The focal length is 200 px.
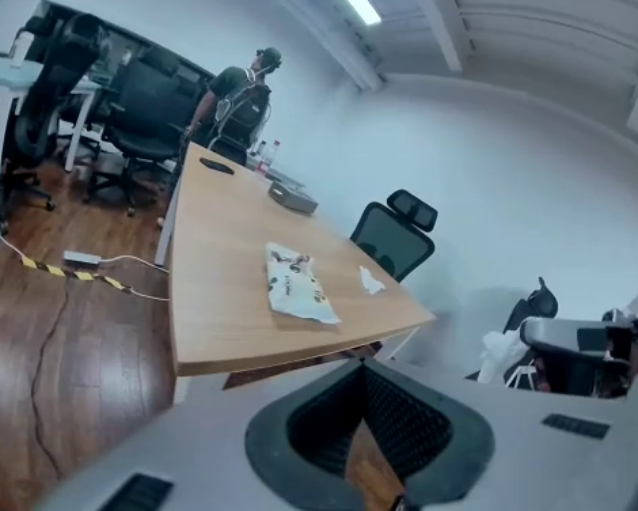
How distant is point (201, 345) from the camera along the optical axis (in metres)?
0.177

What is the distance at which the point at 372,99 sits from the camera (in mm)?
2401

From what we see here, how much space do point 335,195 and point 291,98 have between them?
67.73 inches

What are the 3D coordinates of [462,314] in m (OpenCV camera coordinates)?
(1.020, 0.433, 1.216)

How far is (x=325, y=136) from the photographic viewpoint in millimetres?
2831

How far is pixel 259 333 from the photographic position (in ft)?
0.761

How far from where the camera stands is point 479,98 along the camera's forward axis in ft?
4.388

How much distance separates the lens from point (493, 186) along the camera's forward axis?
120.0 centimetres

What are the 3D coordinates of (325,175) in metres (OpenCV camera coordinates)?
(0.061, -1.051, 2.628)

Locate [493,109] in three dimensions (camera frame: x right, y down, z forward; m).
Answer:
(1.539, -1.399, 1.235)

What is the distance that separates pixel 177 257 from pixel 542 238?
71.42 inches

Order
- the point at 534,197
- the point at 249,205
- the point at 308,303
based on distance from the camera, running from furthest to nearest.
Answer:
the point at 534,197 → the point at 249,205 → the point at 308,303

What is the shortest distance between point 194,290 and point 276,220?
0.444 meters

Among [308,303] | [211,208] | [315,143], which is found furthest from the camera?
[315,143]

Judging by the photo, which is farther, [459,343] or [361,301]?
[459,343]

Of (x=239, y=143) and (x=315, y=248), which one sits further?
(x=239, y=143)

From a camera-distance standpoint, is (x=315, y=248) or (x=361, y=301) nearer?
(x=361, y=301)

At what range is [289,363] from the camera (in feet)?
0.861

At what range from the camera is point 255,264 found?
0.361m

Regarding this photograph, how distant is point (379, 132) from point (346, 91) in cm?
119.6

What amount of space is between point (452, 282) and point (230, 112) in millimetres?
1979

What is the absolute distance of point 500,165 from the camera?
117.3 centimetres

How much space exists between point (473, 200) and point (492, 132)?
2.323 feet
